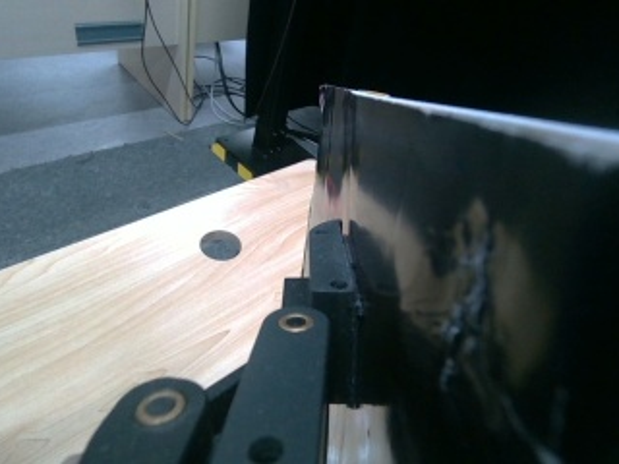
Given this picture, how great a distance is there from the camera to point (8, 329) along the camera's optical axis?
380mm

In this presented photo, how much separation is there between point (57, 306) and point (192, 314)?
0.128m

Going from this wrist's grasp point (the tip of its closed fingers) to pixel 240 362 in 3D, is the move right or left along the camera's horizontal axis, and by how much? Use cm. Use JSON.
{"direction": "left", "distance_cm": 7.7}

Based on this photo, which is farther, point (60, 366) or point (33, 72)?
point (33, 72)

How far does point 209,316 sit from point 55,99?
166.1 centimetres

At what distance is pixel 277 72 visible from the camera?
1.501 metres

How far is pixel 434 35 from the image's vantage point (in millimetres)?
1258

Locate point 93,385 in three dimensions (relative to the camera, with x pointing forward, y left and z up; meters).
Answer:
(0.362, 0.187, -0.133)

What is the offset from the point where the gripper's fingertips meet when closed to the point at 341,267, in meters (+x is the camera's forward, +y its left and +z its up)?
(-0.019, 0.003, -0.001)

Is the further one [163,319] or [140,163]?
[140,163]

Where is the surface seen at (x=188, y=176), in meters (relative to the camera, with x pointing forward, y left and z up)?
(1.538, 0.442, 0.202)

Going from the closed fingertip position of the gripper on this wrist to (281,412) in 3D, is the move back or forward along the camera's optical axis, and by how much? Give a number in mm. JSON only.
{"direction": "back", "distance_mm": 60}

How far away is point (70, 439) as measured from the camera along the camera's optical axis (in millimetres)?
329

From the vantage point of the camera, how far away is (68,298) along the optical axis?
0.415 metres

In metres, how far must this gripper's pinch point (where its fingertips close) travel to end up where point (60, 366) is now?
0.358

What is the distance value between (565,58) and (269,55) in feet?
2.989

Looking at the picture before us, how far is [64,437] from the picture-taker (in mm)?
329

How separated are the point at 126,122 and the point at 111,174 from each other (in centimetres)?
33.8

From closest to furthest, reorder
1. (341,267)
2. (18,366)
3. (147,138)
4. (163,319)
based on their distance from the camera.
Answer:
(341,267)
(18,366)
(163,319)
(147,138)

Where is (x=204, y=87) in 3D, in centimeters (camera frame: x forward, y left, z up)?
(195.2, 49.0, 67.1)

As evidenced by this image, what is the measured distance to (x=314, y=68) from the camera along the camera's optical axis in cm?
158.7

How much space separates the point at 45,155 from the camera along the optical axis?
1.441m

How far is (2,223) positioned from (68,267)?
986mm

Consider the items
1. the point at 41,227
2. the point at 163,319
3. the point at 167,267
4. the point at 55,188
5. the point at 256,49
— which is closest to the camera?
the point at 163,319

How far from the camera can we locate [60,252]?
45.2cm

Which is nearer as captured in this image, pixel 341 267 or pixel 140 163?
pixel 341 267

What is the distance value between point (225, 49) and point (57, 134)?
0.863 meters
